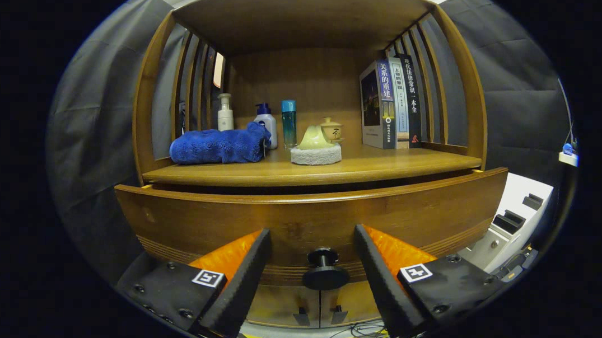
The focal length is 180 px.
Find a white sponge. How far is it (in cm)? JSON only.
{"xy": [319, 155], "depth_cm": 26.0}
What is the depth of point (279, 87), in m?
0.542
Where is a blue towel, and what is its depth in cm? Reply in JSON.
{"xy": [212, 146], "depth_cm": 27.1}
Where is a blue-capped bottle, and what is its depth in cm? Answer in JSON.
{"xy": [287, 104], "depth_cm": 47.3}
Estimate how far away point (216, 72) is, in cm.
46.8
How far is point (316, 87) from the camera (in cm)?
54.4
